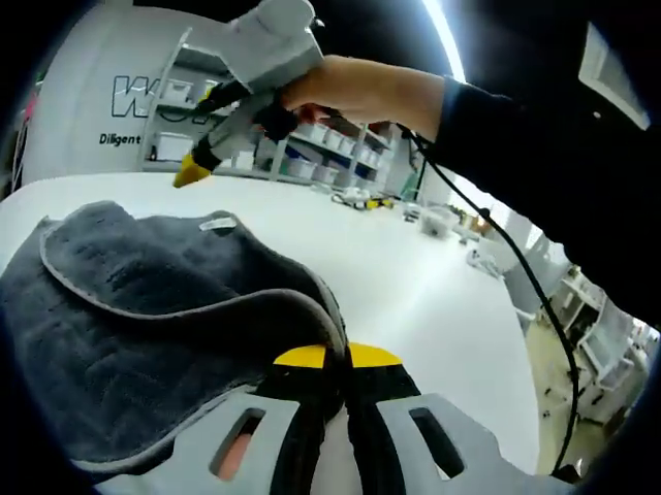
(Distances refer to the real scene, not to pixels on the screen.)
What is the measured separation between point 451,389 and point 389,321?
0.321 ft

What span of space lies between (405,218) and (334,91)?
1.091 metres

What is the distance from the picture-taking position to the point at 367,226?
0.660 metres

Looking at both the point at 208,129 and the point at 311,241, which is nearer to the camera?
the point at 311,241

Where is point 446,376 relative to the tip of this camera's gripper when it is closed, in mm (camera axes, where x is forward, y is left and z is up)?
(21, -98, -60)

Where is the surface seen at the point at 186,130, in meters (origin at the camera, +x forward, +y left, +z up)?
(1.781, 1.656, 1.312)

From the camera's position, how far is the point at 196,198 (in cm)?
44.4

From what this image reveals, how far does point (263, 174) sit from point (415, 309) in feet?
7.944

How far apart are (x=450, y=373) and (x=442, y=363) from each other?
0.046 feet

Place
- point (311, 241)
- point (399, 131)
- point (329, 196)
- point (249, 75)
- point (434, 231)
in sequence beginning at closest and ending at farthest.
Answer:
point (249, 75) → point (311, 241) → point (434, 231) → point (329, 196) → point (399, 131)

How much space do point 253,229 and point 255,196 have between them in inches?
13.17

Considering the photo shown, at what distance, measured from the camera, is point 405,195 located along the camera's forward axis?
1892mm

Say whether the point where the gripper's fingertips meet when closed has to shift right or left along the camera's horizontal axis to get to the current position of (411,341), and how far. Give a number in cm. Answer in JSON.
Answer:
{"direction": "right", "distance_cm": 7.6}

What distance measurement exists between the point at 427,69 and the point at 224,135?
3440 mm

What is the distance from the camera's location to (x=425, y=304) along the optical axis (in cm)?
26.9

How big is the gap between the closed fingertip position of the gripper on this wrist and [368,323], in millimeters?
87

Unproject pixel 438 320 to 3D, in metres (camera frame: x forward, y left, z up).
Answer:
(0.237, -0.127, -0.089)

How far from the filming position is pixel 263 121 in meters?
0.167

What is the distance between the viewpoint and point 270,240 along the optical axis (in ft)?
1.086

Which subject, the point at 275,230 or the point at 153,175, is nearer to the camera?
the point at 275,230

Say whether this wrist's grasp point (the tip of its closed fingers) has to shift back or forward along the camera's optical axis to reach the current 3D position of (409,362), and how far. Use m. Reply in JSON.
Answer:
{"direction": "forward", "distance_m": 0.034}

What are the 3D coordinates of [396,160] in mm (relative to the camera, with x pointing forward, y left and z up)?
(5123, -1567, 2218)

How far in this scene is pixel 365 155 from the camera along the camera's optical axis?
11.901 ft

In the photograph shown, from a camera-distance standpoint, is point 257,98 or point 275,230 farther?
point 275,230

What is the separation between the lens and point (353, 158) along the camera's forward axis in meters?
3.338

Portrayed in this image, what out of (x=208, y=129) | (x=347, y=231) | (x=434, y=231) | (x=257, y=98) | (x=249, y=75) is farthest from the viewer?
(x=208, y=129)

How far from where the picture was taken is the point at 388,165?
4.621 meters
